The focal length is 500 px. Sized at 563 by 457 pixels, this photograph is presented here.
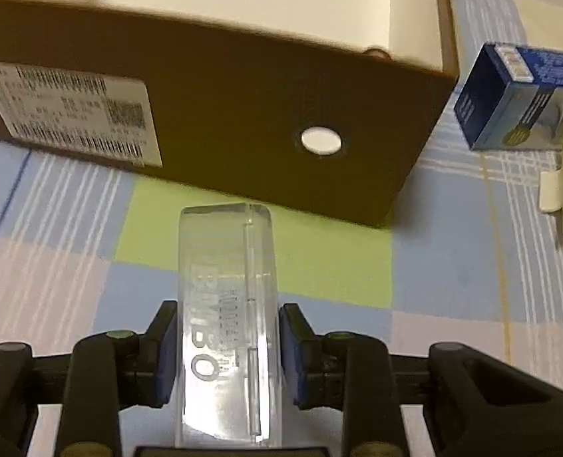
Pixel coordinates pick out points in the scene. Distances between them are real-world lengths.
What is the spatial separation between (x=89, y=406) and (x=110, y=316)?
0.174 meters

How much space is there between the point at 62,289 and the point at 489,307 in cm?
23.3

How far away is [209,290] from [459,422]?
3.48 inches

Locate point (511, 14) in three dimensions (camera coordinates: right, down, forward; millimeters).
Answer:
(229, -201, 415)

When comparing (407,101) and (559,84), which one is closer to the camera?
(407,101)

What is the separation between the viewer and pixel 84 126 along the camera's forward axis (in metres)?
0.247

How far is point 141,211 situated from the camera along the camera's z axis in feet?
0.879

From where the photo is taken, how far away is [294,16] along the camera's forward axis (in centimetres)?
36.5

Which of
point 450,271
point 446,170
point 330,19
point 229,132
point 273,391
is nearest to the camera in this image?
point 273,391

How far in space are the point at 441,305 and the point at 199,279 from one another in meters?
0.165

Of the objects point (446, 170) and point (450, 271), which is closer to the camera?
point (450, 271)

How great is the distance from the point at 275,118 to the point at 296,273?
0.085m

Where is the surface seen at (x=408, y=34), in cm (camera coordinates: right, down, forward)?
(8.1, -11.9, 28.8)

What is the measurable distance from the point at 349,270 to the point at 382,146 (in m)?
0.076

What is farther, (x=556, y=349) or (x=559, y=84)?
(x=559, y=84)

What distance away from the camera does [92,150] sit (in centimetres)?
26.6

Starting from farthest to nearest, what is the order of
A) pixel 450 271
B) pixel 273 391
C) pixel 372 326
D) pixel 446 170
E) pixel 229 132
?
pixel 446 170 → pixel 450 271 → pixel 372 326 → pixel 229 132 → pixel 273 391

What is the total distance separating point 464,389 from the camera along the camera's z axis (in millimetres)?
80

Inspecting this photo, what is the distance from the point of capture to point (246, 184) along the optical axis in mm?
267

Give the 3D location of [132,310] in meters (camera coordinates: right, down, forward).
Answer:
(-0.074, 0.042, 0.239)

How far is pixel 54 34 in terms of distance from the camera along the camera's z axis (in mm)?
191

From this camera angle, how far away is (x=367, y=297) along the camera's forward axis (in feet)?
0.854

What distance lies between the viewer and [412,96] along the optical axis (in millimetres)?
191
